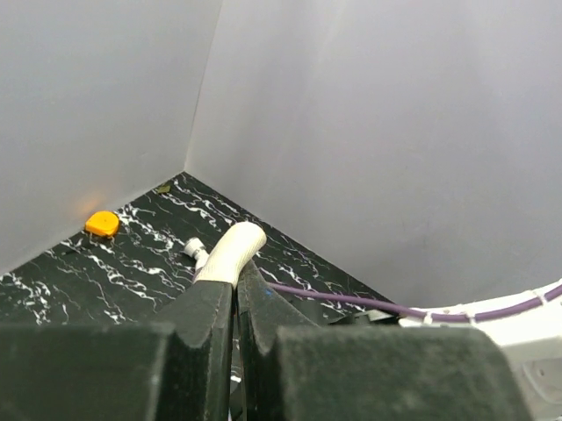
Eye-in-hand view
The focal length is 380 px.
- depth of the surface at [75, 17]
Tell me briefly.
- Estimated at 49.9 cm.
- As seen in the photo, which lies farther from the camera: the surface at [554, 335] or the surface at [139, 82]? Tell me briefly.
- Looks like the surface at [139, 82].
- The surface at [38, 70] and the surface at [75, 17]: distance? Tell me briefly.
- Somewhere around 9.0 cm.
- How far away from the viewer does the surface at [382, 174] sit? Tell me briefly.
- About 78.5 cm.
